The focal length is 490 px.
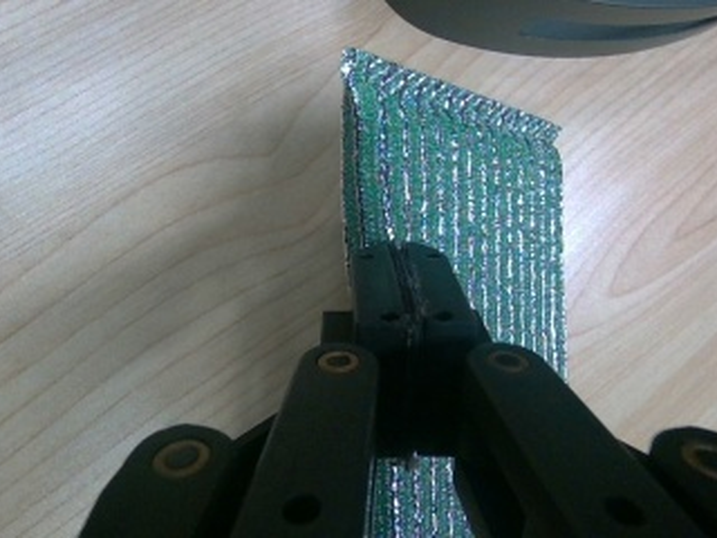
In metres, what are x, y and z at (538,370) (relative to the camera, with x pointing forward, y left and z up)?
(0.072, -0.027, -0.015)

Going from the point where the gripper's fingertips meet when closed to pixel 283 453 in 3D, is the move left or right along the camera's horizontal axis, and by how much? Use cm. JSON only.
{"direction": "left", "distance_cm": 1.7}

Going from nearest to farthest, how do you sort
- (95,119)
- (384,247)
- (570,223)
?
(384,247) → (95,119) → (570,223)

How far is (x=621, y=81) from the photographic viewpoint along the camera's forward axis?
19.2 cm

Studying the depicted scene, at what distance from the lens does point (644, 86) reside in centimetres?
19.5

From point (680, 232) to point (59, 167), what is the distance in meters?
0.23

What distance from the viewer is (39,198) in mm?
139

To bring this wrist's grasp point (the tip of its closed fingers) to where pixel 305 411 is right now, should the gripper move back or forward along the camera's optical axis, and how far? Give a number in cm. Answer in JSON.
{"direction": "back", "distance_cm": 4.9}

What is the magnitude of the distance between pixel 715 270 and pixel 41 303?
0.834ft

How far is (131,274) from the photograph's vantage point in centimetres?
14.6

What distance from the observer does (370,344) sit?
82 mm

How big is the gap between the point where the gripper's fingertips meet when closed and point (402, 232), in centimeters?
3.1

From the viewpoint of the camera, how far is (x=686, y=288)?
0.20m

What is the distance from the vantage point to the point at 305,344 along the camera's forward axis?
0.528 feet

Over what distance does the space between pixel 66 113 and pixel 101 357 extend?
73 mm

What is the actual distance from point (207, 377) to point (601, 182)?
0.534ft

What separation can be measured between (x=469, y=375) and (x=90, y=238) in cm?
12.2

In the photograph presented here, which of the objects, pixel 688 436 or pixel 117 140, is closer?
pixel 688 436

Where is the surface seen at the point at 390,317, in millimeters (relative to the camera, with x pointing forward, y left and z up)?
(85, -6, -8)

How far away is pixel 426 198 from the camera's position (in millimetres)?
146

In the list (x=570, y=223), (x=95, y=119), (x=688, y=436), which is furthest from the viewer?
(x=570, y=223)

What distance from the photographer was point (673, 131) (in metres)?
0.20

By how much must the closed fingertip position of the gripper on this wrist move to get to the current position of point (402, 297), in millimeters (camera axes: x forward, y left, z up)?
(-21, 0, 1)

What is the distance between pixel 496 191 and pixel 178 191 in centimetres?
10.4

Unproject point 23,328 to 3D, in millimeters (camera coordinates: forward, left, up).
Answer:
(139, 98, -17)

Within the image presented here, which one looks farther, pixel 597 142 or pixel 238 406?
pixel 597 142

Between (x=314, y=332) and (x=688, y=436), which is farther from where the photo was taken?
(x=314, y=332)
